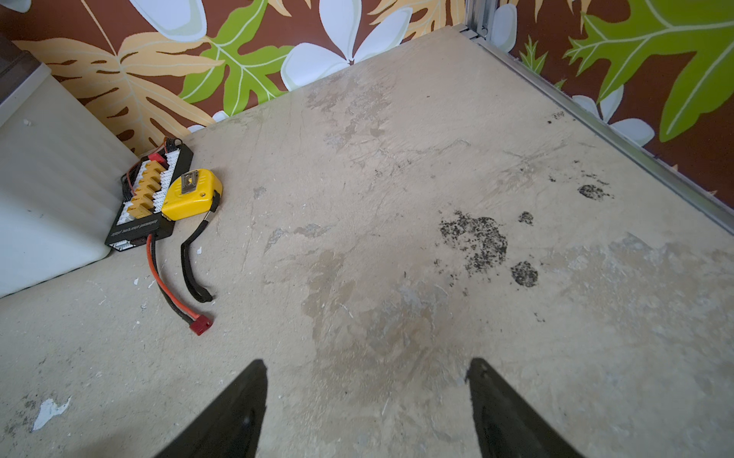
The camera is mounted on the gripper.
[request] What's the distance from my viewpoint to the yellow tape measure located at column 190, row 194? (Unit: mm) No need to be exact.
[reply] Approximately 291 mm.
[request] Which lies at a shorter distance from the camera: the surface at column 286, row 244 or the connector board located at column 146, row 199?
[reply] The surface at column 286, row 244.
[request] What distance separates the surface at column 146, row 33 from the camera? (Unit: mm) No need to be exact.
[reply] Approximately 336 mm.
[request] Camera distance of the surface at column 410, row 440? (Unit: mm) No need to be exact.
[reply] Approximately 161 mm.
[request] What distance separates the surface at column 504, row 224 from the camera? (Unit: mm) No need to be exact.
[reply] Approximately 220 mm.
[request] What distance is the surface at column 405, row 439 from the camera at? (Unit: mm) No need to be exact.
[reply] Approximately 162 mm.
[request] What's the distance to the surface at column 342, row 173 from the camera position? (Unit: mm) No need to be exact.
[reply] Approximately 291 mm.
